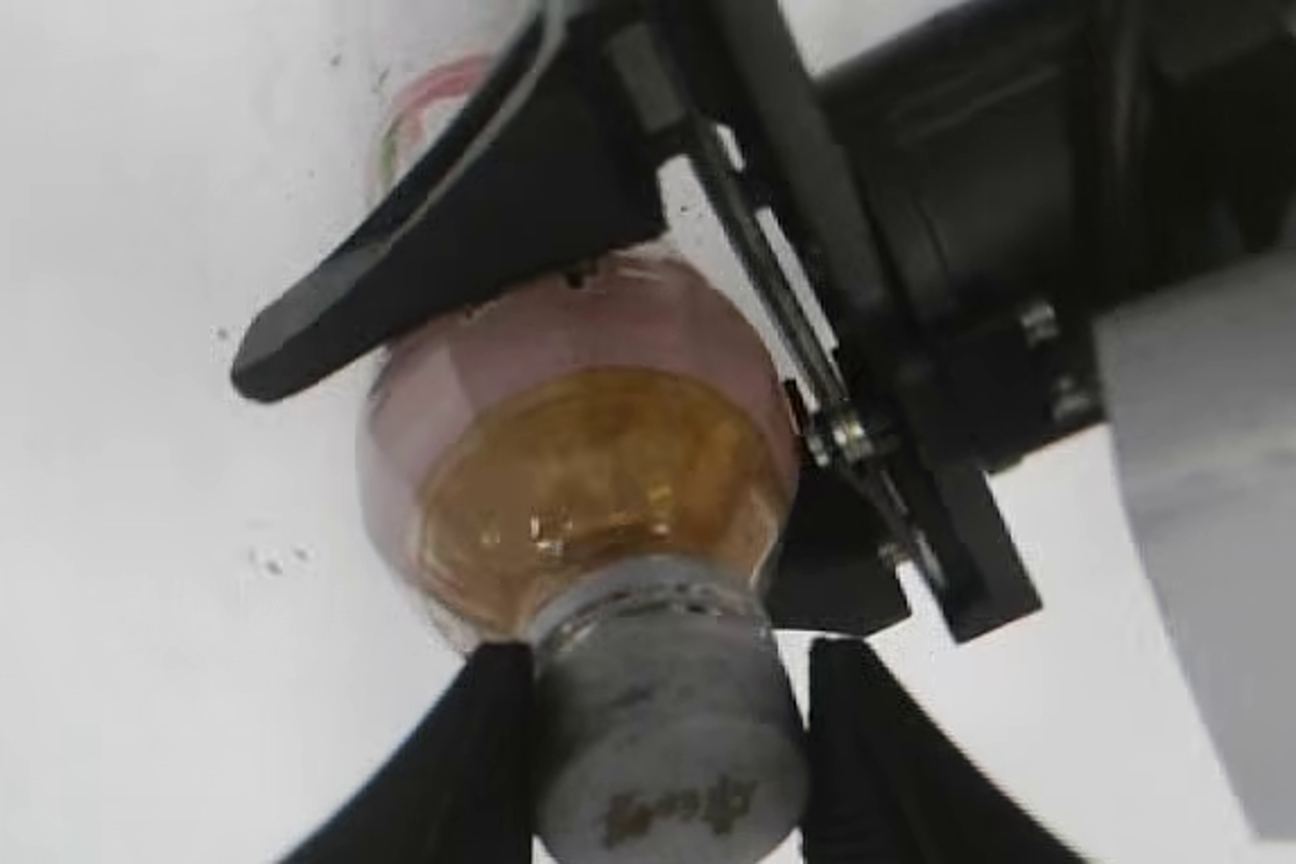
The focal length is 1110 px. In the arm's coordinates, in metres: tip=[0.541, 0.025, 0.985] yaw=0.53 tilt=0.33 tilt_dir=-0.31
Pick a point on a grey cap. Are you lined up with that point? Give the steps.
Grey cap: pixel (672, 763)
Where the gripper would land: (676, 734)
Error right in the picture ≈ -0.003 m
Error up in the picture ≈ 0.010 m (measured in the arm's xy plane; from this camera angle, the point appears below the landing spot)
Picture right, in the arm's axes = (cos(yaw), sin(yaw)) = (cos(0.53), sin(0.53)) = (0.863, 0.506)
Picture up, in the arm's axes = (-sin(yaw), cos(yaw)) = (-0.506, 0.863)
Move = error right × picture right + error up × picture up = -0.003 × (0.863, 0.506) + 0.010 × (-0.506, 0.863) = (-0.008, 0.007) m
New position = tip + move = (0.541, 0.025) + (-0.008, 0.007) = (0.533, 0.032) m
Distance to move = √((-0.008)² + 0.007²) = 0.011 m
Lined up (within 0.02 m)? 0.011 < 0.02, so yes
